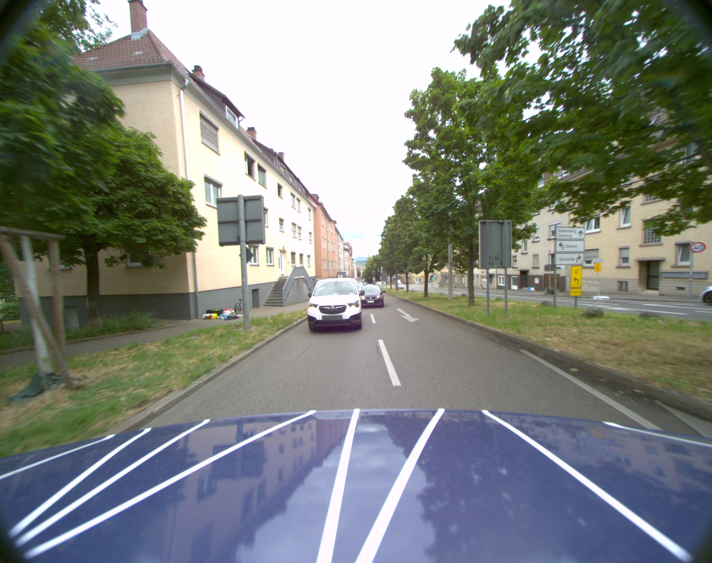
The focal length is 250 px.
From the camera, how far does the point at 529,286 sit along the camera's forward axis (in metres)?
29.8

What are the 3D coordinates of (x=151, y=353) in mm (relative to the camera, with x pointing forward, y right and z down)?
(5918, -4872, 1644)

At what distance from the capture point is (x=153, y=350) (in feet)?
20.5

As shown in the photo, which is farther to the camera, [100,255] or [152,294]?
[152,294]

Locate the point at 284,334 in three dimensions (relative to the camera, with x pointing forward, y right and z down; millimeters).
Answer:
(8253, -2397, 1646)

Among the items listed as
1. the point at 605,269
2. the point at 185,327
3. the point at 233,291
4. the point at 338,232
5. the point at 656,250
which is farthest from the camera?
the point at 338,232

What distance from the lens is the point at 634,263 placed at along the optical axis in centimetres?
1822

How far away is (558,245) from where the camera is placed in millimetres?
9700

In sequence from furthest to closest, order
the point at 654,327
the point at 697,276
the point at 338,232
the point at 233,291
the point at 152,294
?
the point at 338,232, the point at 697,276, the point at 233,291, the point at 152,294, the point at 654,327

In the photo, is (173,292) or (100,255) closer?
(100,255)

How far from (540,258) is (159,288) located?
33559 millimetres

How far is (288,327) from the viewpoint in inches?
366

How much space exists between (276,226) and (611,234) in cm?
2647

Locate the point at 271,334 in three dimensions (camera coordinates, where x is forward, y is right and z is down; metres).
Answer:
(7.86, -2.71, 1.57)

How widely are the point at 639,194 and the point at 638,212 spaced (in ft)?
65.7

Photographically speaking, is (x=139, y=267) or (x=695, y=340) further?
(x=139, y=267)

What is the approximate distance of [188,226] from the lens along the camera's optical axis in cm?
814

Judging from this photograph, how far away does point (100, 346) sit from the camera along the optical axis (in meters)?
6.89

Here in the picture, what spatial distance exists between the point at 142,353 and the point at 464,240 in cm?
1244

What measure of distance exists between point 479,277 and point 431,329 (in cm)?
3970

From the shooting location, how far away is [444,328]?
329 inches

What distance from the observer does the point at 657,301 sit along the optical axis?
49.9 ft

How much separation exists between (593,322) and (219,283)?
14888 millimetres
